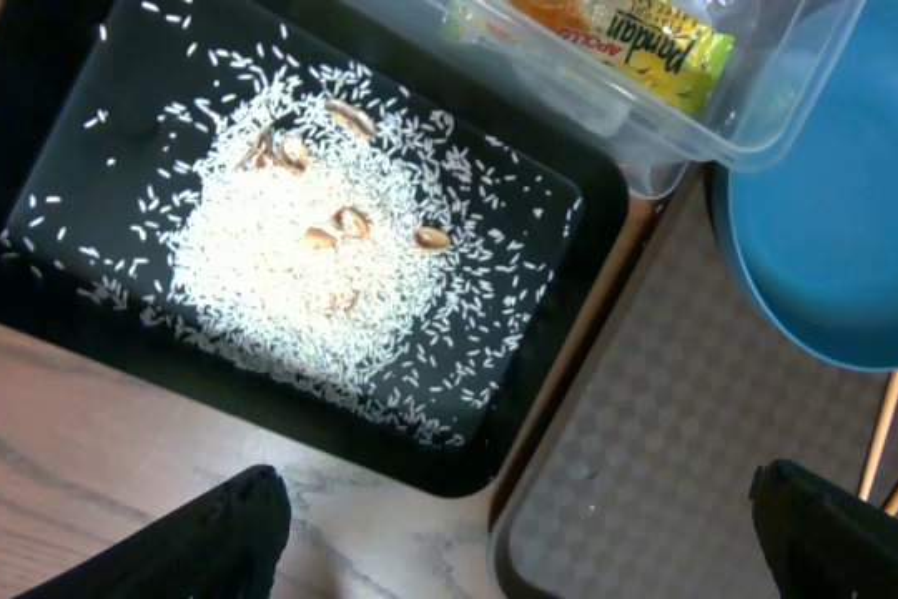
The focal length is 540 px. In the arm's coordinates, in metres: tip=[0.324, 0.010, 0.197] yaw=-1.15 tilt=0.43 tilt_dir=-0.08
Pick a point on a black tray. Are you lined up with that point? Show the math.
Black tray: at (37, 50)
Spot straight below the gripper: (432, 332)
Error right in the image ≈ -0.171 m
Error up in the image ≈ 0.129 m
Image right, in the arm's axes = (cos(yaw), sin(yaw)) = (cos(-1.15), sin(-1.15)) = (0.408, -0.913)
Image up, in the arm's axes = (-sin(yaw), cos(yaw)) = (0.913, 0.408)
Move = error right * image right + error up * image up = -0.171 * (0.408, -0.913) + 0.129 * (0.913, 0.408) = (0.048, 0.209) m
Goal = tip + move = (0.324, 0.010) + (0.048, 0.209) = (0.372, 0.219) m
Distance to move = sqrt(0.048^2 + 0.209^2) = 0.214 m
Lined up (within 0.02 m)? 0.214 >= 0.02, so no
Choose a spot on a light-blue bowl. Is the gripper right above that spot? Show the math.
Light-blue bowl: at (875, 233)
Spot straight below the gripper: (432, 332)
Error right in the image ≈ 0.277 m
Error up in the image ≈ 0.059 m
Image right, in the arm's axes = (cos(yaw), sin(yaw)) = (cos(-1.15), sin(-1.15)) = (0.408, -0.913)
Image up, in the arm's axes = (-sin(yaw), cos(yaw)) = (0.913, 0.408)
Move = error right * image right + error up * image up = 0.277 * (0.408, -0.913) + 0.059 * (0.913, 0.408) = (0.167, -0.229) m
Goal = tip + move = (0.324, 0.010) + (0.167, -0.229) = (0.491, -0.219) m
Distance to move = sqrt(0.167^2 + (-0.229)^2) = 0.283 m
Lined up (within 0.02 m)? 0.283 >= 0.02, so no
